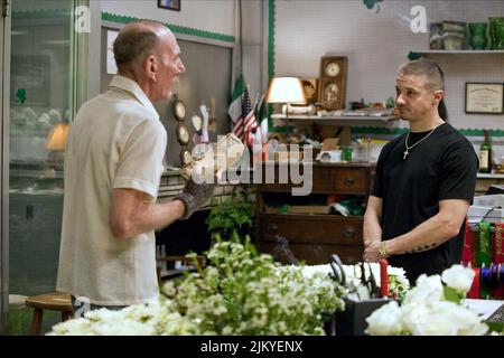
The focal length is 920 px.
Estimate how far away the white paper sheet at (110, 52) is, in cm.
682.8
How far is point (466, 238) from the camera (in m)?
4.730
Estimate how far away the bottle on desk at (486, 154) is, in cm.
782.4
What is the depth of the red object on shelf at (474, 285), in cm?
385.4
